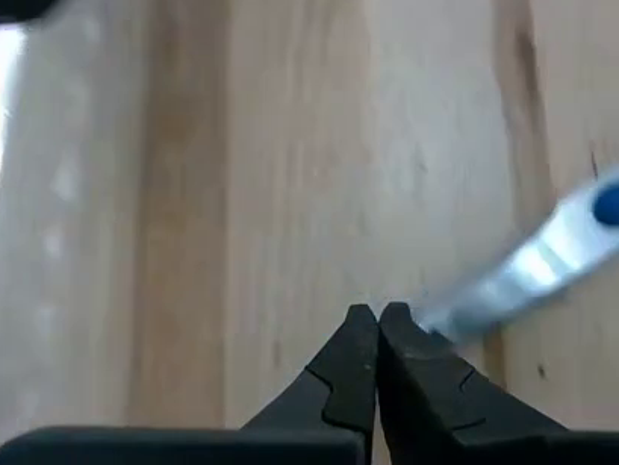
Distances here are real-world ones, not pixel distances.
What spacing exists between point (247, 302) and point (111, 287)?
0.047 m

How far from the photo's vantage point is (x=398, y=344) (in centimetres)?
8.4

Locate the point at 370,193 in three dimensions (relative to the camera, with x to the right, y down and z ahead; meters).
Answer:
(0.016, -0.010, 0.130)

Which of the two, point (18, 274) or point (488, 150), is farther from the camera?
point (18, 274)

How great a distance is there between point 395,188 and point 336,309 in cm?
3.5

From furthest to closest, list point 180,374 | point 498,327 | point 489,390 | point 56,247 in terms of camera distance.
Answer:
point 56,247
point 180,374
point 498,327
point 489,390

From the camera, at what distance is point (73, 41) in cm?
18.1

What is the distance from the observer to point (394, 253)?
0.124m

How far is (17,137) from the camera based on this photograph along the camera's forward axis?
0.179 m

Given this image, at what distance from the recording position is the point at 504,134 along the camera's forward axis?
0.122 meters

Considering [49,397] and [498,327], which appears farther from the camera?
[49,397]

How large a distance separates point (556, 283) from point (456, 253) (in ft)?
0.078

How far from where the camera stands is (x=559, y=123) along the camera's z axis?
117mm

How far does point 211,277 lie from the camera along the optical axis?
5.50 inches

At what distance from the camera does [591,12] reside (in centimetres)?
12.3

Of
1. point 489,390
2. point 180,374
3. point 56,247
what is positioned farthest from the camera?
point 56,247

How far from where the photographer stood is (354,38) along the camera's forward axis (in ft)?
0.477

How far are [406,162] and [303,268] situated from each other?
0.039 metres

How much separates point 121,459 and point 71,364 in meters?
0.132

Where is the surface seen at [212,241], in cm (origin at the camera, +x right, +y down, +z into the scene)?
(-2.7, 0.3, 14.2)

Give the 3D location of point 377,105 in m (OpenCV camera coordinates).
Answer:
(0.019, -0.035, 0.136)

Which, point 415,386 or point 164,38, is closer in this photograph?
point 415,386

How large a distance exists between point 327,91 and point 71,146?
0.091 m
